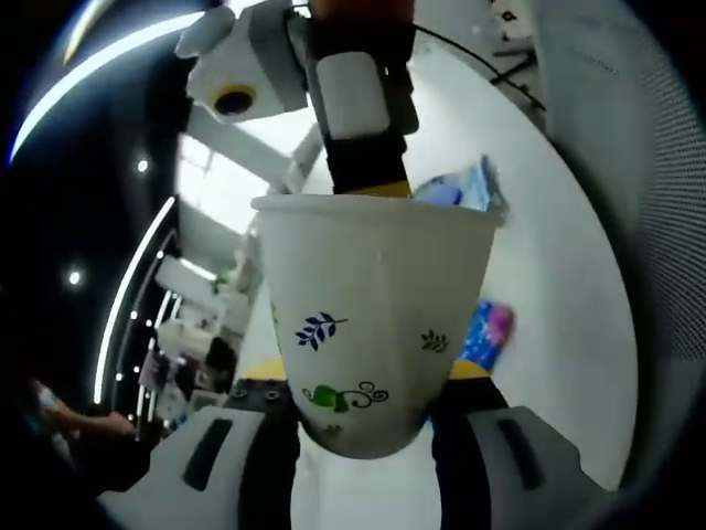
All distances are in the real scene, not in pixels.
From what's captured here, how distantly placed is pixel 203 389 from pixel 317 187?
228.5cm

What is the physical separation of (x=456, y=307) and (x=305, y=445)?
0.397 metres

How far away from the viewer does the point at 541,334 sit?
0.472 feet

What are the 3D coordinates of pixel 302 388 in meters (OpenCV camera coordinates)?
(-0.020, 0.043, 0.068)

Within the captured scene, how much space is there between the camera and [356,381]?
61mm

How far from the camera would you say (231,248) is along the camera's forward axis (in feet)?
15.566

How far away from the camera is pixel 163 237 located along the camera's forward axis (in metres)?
3.832

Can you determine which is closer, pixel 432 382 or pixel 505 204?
pixel 432 382

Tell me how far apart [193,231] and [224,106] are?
575.6 cm

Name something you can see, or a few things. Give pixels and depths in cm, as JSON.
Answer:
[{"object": "cup", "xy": [370, 331], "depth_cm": 5.7}]

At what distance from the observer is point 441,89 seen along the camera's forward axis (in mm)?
508

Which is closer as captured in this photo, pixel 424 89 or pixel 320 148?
pixel 424 89

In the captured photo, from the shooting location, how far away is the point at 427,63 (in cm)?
78.4

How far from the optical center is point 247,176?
3030 mm

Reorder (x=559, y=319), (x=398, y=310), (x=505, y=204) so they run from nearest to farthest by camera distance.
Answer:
1. (x=398, y=310)
2. (x=559, y=319)
3. (x=505, y=204)

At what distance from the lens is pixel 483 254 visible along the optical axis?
2.34 inches

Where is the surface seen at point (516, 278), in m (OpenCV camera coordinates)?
(0.144, 0.018, 0.185)

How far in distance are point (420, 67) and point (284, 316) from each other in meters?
1.253
